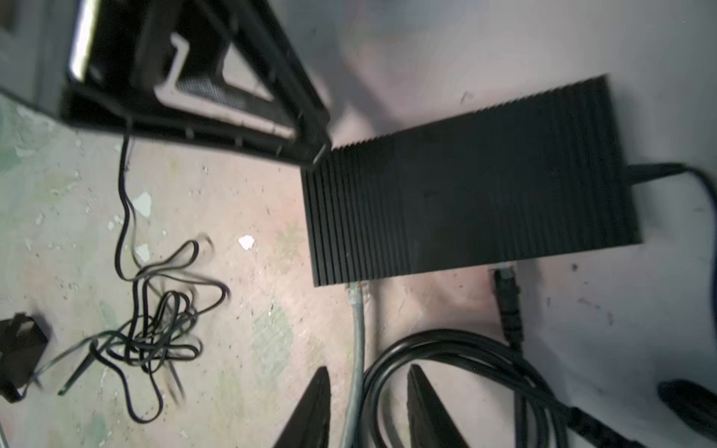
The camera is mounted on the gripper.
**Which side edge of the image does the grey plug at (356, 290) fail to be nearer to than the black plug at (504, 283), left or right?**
right

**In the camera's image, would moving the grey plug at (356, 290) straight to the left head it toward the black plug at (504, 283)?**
no

